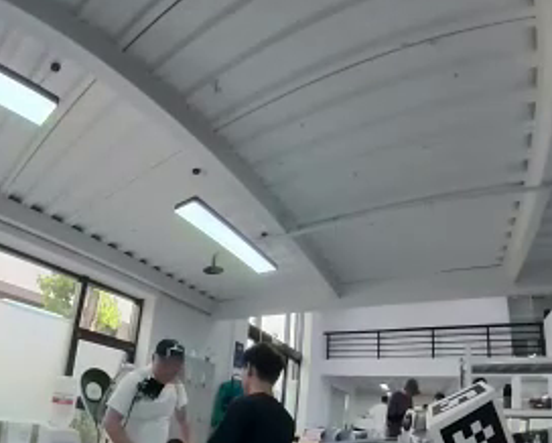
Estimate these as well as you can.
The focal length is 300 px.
(1) From the camera's point of view, which is nearer: pixel (x=102, y=348) or pixel (x=287, y=346)?
Solution: Pixel (x=102, y=348).
(2) What's the camera depth reading for pixel (x=120, y=348), in feet?
Solution: 11 feet.
(3) Quick check: how far is pixel (x=49, y=261) from pixel (x=143, y=409), in feet?
Solution: 8 feet.
(4) What's the length of the vector from pixel (x=287, y=346) to pixel (x=120, y=348), in feet?
Solution: 10 feet.
(5) What depth does the camera see pixel (x=143, y=409) at, in feet?
Solution: 5 feet.
(6) Say the depth of pixel (x=199, y=273). Measure in feet.
Solution: 13 feet.
